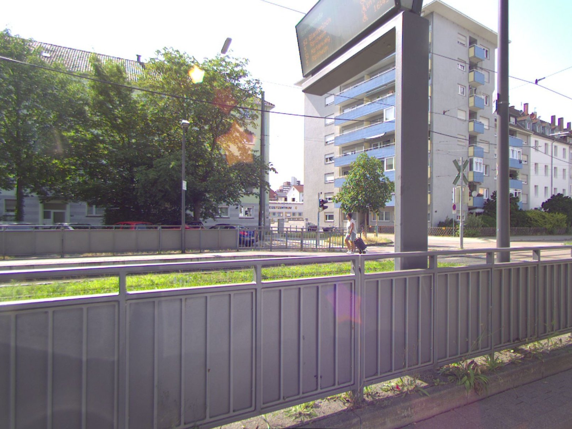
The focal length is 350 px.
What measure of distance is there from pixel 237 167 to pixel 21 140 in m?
11.7

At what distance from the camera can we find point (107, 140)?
73.3ft

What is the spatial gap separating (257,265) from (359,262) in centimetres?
335

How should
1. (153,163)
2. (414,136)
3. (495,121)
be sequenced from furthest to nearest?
(153,163) → (495,121) → (414,136)

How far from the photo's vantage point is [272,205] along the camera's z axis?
70897 mm

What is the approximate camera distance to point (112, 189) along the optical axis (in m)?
21.3

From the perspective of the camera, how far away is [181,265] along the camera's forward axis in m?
10.6

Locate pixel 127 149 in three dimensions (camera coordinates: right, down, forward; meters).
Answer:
(-9.18, -3.61, 21.03)

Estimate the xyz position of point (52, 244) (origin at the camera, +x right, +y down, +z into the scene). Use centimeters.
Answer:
(-725, 90, 1135)

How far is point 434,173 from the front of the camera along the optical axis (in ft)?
118

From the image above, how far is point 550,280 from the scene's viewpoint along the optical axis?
3.39 meters

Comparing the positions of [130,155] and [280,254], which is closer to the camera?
[280,254]

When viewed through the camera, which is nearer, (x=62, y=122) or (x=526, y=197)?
(x=62, y=122)

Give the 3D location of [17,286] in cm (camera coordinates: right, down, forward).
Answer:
(-555, 144, 759)

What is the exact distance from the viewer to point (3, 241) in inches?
427

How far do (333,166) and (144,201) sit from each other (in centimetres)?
2998

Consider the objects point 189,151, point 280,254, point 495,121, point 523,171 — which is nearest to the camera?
point 495,121

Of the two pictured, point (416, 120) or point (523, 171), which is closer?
point (416, 120)

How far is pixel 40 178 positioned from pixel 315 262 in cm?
2094

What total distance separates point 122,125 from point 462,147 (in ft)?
112

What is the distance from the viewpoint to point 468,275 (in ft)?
28.3

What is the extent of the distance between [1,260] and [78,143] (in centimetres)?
1340

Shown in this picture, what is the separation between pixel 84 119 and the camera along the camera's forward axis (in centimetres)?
2144
